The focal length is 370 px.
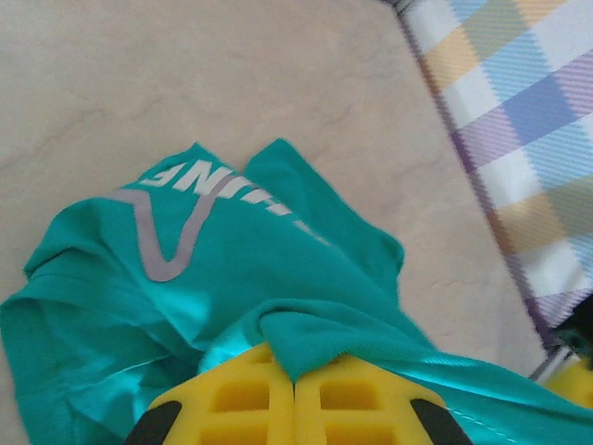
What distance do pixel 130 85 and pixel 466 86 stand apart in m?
0.62

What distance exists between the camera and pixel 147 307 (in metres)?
0.23

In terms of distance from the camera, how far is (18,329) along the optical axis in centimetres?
23.0

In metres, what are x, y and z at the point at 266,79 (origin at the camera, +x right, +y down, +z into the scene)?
(-0.031, -0.180, 0.452)

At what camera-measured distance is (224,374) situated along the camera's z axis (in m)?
0.07

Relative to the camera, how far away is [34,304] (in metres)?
0.23

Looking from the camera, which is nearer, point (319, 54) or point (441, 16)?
point (319, 54)

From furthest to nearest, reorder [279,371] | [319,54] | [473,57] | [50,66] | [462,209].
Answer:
[473,57], [462,209], [319,54], [50,66], [279,371]

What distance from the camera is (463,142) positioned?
72.3cm

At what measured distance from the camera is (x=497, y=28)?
25.28 inches

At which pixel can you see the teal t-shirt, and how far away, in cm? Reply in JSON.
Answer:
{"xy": [102, 306], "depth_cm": 22.8}

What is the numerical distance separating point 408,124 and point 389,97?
54mm

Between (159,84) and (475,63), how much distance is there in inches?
23.52

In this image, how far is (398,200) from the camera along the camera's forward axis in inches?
20.23

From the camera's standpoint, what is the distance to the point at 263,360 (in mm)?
80

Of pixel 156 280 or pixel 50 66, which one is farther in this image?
pixel 50 66

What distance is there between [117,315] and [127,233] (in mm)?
52

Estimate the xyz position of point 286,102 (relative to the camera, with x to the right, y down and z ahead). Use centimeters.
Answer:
(-0.6, -15.2, 45.7)
